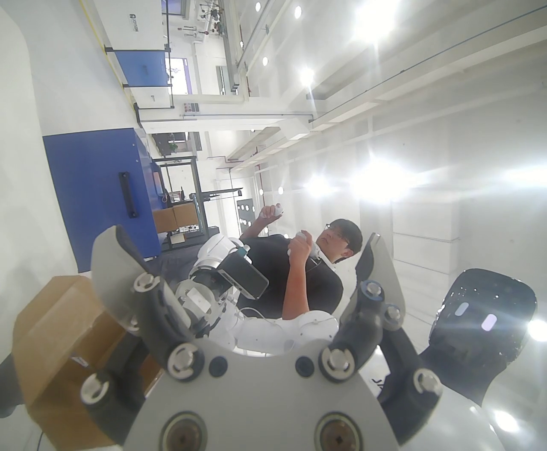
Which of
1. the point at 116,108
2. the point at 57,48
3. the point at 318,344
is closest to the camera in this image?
the point at 318,344

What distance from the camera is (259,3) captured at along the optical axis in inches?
182.09

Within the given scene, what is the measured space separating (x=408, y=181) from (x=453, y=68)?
94.67 inches

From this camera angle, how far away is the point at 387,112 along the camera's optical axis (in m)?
5.093

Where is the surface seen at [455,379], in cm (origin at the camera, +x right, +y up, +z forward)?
(36.8, -29.9, 35.8)

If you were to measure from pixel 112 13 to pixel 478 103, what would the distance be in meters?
6.564

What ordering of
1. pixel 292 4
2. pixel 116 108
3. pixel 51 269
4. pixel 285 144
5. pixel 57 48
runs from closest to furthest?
pixel 51 269
pixel 57 48
pixel 116 108
pixel 292 4
pixel 285 144

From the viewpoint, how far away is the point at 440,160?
168.80 inches

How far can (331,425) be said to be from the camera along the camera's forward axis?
48 millimetres

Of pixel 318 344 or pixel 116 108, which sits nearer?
pixel 318 344

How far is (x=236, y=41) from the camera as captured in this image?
566.1 centimetres

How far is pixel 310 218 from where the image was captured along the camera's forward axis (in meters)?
7.677

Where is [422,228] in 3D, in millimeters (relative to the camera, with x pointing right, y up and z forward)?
(3835, -68, 4864)

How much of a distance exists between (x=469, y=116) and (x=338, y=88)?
131.34 inches

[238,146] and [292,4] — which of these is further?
[238,146]

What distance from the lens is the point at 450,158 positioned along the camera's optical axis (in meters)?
4.114

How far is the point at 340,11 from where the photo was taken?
3.911 meters

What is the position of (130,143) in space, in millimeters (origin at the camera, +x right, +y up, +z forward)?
(-417, 252, 612)

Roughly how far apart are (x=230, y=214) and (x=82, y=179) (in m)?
6.848

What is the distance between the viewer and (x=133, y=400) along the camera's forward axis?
66mm

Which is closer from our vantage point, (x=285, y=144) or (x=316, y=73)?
(x=316, y=73)

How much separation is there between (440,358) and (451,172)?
5376mm

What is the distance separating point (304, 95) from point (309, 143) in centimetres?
158.4
